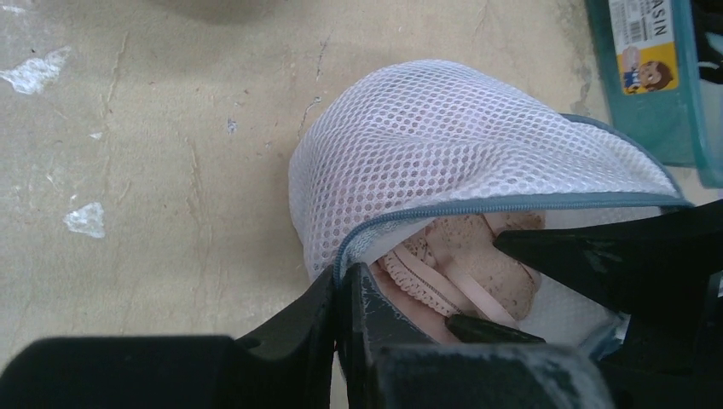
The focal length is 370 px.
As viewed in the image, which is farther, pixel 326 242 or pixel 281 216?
pixel 281 216

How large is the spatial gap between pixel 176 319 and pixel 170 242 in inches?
1.69

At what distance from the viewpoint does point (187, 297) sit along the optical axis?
201 mm

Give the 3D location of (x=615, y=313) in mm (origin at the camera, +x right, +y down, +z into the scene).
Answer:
(134, 57, 195)

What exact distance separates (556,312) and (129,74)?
0.854 feet

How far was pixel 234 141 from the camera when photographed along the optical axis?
0.209 metres

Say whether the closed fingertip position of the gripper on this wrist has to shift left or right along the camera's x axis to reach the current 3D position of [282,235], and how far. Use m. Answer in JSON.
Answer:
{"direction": "left", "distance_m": 0.044}

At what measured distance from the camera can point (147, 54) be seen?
186 mm

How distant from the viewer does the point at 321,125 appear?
0.173m

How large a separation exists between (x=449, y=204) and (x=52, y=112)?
0.185 meters

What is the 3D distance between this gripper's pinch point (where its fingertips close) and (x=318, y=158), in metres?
0.050

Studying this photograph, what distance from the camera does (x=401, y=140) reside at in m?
0.149

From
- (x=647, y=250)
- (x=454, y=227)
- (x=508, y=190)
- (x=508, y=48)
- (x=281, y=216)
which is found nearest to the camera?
(x=508, y=190)

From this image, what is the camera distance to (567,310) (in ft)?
0.669

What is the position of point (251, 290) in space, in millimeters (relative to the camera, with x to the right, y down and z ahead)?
(-69, 49, 218)

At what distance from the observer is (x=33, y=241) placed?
0.168 metres

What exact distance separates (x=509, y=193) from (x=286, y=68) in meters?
0.159

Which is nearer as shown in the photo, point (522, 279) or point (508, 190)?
point (508, 190)

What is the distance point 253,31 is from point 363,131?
0.362 feet

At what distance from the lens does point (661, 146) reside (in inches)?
14.15

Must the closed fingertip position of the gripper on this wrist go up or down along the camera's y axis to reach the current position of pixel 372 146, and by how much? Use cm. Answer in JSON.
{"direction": "up", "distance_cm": 4.9}

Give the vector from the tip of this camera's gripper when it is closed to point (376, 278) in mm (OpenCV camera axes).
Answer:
(12, 9, 32)

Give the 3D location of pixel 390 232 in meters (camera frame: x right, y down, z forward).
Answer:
(0.008, 0.009, 0.133)

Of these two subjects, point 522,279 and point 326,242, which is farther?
point 522,279

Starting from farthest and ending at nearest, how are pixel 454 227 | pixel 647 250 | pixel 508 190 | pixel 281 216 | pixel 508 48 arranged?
1. pixel 508 48
2. pixel 281 216
3. pixel 454 227
4. pixel 647 250
5. pixel 508 190

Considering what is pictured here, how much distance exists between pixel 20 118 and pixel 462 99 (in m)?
0.199

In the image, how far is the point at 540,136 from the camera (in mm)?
152
